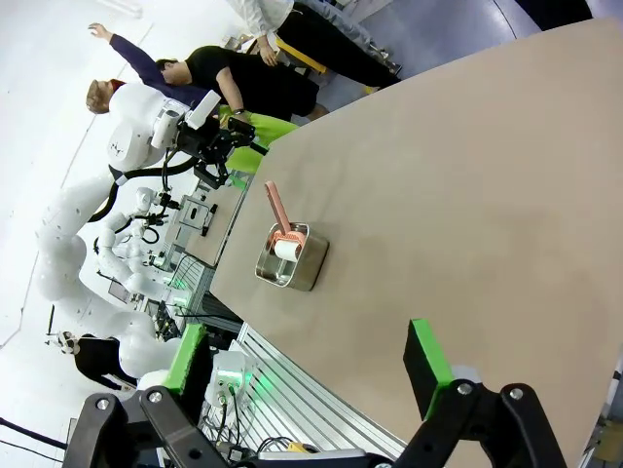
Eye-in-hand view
Pixel [362, 315] and pixel [174, 429]: which is further from the camera?

Pixel [362, 315]

How far is pixel [362, 315] to the pan seen at [310, 261] (cm)?

About 16.2 cm

Of the two, pixel [227, 399] and the pan seen at [310, 261], which is closest to the camera?

The pan seen at [310, 261]

need distance pixel [223, 315] to pixel [39, 382]
(in cm)

About 326.8 cm

Depth comparison between pixel [223, 315] and pixel [125, 119]: which is farther?

Pixel [223, 315]

Kindly provide the distance between pixel [227, 399] and pixel [174, 429]. (in cm)

About 104.4 cm

What is the depth value of pixel [413, 241] (cm)?

About 49.5 cm

How far away from the viewer does pixel [39, 382] sit (cm)?

About 314.4 cm

